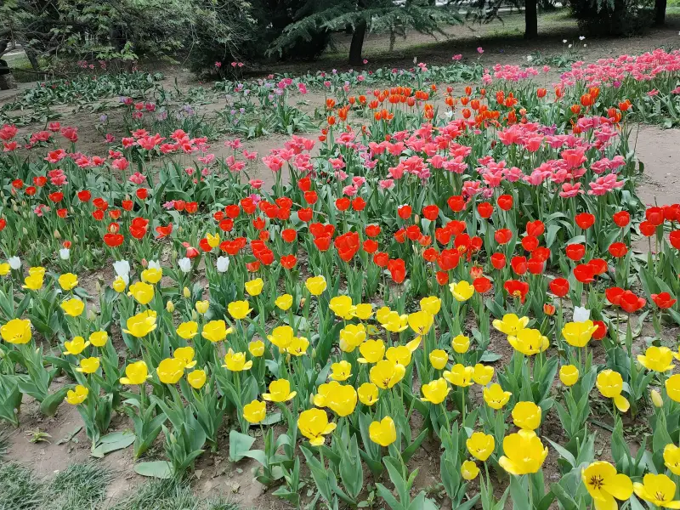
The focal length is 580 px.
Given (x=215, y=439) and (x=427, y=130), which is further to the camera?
(x=427, y=130)

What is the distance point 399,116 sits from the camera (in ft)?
21.0

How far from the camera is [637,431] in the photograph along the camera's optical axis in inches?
84.6

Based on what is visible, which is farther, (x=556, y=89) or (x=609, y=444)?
(x=556, y=89)

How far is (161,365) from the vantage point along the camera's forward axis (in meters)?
1.96

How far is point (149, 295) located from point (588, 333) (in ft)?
5.56

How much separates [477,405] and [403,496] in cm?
68

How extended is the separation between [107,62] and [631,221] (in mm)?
14279

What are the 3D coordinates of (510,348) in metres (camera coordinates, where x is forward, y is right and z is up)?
(2.78, 0.81, -0.44)

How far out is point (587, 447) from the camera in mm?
1856

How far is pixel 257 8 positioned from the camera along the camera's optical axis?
532 inches

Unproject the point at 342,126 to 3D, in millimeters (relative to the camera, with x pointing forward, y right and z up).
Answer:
(7422, 28, 1638)

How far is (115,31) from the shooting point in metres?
6.99

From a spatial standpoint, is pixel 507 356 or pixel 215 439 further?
pixel 507 356

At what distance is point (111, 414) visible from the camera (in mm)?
2464

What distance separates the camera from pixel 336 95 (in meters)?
9.78

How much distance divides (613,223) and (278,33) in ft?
39.8

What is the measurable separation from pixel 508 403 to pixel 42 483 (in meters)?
1.73

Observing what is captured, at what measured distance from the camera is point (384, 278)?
327 cm

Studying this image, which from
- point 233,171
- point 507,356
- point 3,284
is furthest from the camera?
point 233,171

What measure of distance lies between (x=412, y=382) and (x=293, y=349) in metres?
0.66

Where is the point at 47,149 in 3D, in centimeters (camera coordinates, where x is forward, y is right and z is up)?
(738, -368, 133)

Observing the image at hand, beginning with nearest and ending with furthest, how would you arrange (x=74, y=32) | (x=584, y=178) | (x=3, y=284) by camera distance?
(x=3, y=284) < (x=584, y=178) < (x=74, y=32)
